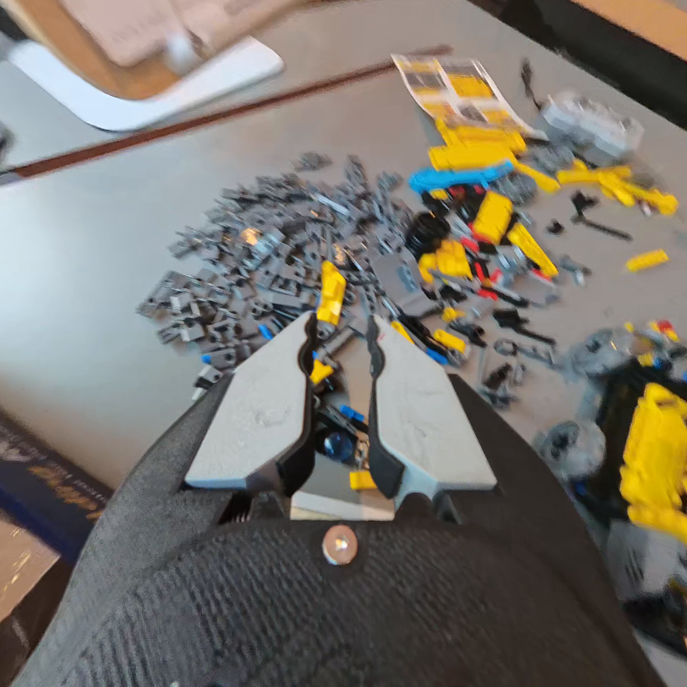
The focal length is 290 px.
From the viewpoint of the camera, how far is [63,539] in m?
0.098

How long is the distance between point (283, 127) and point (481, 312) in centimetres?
26.7

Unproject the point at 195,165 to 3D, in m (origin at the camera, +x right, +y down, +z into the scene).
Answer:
(-0.132, -0.159, 0.257)

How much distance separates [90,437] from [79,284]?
107mm

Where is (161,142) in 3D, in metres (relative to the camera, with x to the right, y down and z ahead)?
(-0.167, -0.184, 0.264)

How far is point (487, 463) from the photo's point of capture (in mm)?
67

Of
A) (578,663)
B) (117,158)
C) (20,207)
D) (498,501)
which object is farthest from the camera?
(117,158)

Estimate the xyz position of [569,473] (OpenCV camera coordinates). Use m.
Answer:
(0.124, 0.071, 0.159)

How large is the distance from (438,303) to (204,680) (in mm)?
203

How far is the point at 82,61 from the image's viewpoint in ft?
0.546

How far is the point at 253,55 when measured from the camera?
33.5cm

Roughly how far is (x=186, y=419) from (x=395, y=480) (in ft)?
0.187

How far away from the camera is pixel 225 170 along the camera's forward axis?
0.853ft

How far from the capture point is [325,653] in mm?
39

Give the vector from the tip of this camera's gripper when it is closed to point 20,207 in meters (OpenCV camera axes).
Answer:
(-0.243, -0.087, 0.065)

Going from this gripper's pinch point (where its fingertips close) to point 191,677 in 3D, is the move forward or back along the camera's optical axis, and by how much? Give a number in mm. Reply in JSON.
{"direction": "back", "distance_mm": 115}

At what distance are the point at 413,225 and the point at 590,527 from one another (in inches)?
9.02

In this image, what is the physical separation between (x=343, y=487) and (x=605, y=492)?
0.143 metres

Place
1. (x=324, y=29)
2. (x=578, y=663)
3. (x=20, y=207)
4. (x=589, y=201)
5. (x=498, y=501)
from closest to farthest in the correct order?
(x=578, y=663) → (x=498, y=501) → (x=20, y=207) → (x=589, y=201) → (x=324, y=29)

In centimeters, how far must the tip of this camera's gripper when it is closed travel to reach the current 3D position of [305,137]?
24.1

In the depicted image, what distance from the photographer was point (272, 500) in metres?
0.059

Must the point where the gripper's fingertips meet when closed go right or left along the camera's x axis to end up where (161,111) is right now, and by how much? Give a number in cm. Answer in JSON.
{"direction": "left", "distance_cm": 17.5}

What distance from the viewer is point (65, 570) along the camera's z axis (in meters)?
0.098

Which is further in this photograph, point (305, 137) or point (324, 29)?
point (324, 29)

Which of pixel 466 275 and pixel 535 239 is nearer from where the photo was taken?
pixel 466 275

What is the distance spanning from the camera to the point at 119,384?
17.5 centimetres

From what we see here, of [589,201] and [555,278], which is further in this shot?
[589,201]
